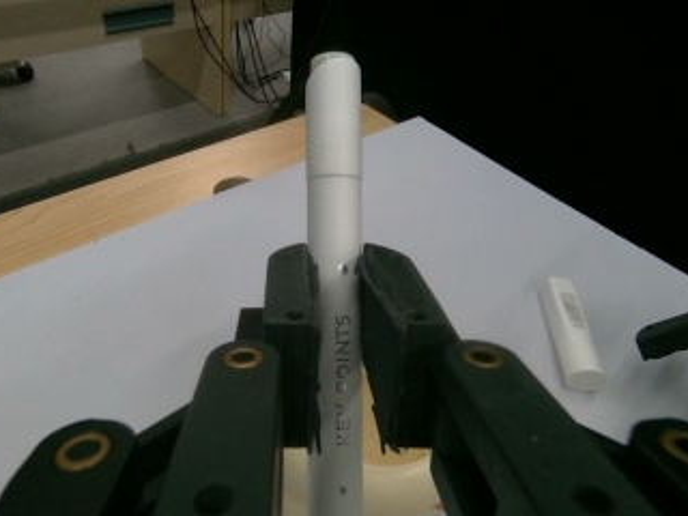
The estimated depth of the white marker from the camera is 9.0 centimeters.
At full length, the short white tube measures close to 8.8 centimeters.
